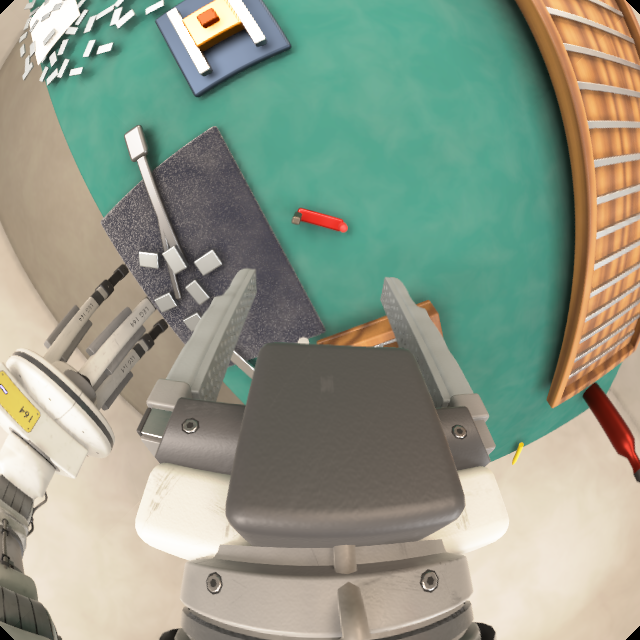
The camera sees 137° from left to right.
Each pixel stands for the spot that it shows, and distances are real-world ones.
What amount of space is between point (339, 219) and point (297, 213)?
0.153ft

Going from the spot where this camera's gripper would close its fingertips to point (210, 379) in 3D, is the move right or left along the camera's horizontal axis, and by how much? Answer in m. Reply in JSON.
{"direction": "left", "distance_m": 0.039}

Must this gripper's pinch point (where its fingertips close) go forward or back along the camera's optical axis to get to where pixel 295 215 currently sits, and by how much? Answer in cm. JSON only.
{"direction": "forward", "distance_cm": 6.8}

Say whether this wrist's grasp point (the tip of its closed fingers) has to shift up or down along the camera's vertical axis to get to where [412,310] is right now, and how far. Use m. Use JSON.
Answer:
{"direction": "down", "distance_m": 0.018}

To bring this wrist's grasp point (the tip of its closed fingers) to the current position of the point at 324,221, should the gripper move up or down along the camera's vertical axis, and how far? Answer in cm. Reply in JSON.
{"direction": "up", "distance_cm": 8.0}

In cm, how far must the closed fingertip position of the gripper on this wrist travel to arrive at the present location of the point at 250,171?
16.6

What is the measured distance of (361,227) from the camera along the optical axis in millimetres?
275

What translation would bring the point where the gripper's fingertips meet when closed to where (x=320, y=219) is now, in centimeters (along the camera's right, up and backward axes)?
(0.1, 8.1, -9.6)

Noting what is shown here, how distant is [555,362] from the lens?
1.325ft

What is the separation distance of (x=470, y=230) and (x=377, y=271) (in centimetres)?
12.7

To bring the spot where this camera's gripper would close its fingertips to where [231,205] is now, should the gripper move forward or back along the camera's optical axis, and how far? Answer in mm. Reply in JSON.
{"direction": "forward", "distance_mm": 85}

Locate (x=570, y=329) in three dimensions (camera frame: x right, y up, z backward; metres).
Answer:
(0.414, -0.016, -0.303)

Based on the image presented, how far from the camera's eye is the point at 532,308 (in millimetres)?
331

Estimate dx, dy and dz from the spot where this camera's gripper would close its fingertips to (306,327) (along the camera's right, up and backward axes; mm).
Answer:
(-17, -32, -171)

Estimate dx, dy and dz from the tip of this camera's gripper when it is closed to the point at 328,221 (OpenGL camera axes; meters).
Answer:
(0.009, 0.080, -0.097)

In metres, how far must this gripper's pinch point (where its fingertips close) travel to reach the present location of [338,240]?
0.14

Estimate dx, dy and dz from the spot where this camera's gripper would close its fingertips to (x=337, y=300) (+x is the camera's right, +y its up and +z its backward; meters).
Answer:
(0.021, 0.001, -0.159)

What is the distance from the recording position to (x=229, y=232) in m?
0.27

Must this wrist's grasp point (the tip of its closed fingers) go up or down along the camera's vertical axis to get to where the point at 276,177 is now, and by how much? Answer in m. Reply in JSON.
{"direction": "up", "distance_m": 0.123}
